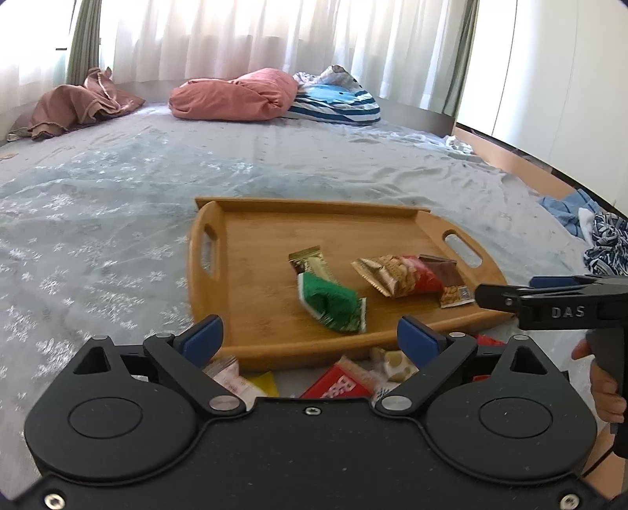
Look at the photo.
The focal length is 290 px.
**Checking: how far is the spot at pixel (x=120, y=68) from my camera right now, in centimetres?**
115.9 centimetres

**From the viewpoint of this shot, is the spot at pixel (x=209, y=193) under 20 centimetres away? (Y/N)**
N

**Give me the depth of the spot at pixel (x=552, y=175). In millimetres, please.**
910 millimetres

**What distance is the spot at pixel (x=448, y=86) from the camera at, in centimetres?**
155.8 centimetres

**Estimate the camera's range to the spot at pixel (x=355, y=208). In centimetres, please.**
43.5 centimetres

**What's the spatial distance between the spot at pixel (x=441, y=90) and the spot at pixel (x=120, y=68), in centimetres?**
196.6 centimetres

